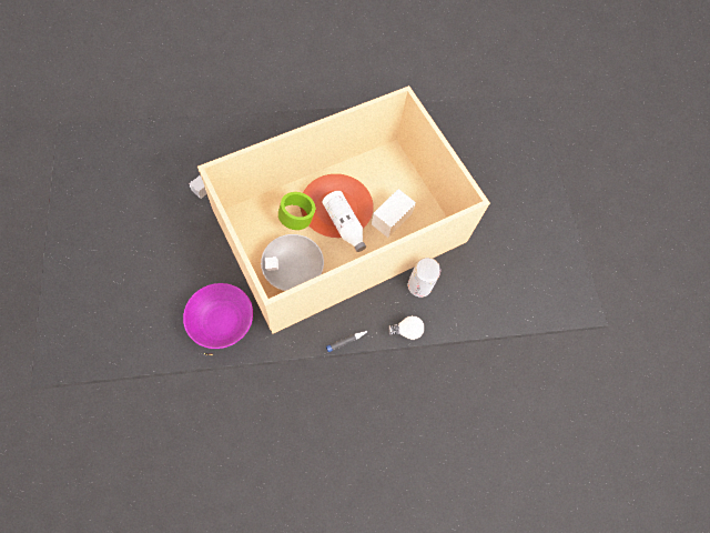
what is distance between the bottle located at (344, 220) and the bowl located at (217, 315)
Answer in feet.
1.4 feet
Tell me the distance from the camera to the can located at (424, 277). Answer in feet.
4.5 feet
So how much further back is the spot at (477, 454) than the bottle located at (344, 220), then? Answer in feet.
2.3 feet
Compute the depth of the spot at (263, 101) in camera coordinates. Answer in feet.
9.1 feet
